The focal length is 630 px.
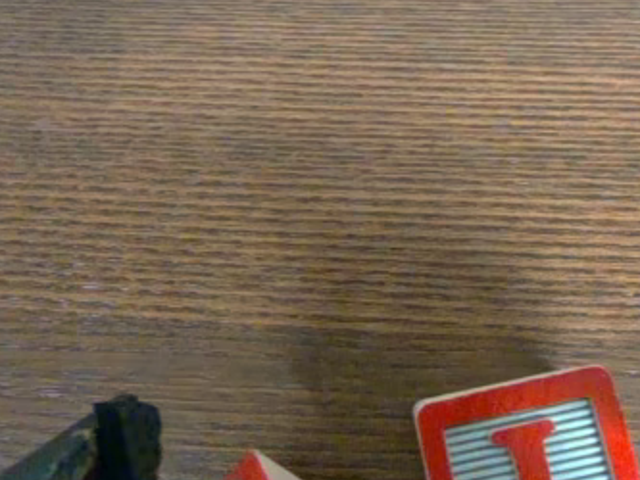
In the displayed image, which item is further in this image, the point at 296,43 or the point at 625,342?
the point at 296,43

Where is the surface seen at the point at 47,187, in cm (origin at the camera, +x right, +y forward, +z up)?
(-6.1, 14.8, 1.2)

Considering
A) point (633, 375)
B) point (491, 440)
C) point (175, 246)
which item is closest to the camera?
point (491, 440)

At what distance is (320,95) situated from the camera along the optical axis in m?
0.14

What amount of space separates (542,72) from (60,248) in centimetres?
11.5

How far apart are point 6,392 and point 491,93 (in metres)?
0.12

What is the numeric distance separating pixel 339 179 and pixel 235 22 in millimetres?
49

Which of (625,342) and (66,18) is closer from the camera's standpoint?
(625,342)

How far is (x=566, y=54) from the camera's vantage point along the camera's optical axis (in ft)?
0.45

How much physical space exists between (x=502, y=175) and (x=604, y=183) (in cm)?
2.2

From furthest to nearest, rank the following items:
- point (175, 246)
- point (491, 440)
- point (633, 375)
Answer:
point (175, 246) → point (633, 375) → point (491, 440)

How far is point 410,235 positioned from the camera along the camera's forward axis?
133mm

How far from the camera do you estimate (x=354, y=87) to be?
0.14 m

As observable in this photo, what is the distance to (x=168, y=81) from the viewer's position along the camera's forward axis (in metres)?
0.15

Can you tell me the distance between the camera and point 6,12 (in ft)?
0.53

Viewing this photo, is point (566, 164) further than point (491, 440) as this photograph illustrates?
Yes

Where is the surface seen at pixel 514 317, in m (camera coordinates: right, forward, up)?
(0.040, 0.126, -0.016)

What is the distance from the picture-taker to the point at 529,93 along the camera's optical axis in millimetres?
137

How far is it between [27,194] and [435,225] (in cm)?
9.2

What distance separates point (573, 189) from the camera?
0.427ft

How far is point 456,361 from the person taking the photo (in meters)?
0.12

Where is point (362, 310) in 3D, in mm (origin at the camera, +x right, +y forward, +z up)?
(9, 131, -14)

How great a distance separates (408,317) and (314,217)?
0.03m
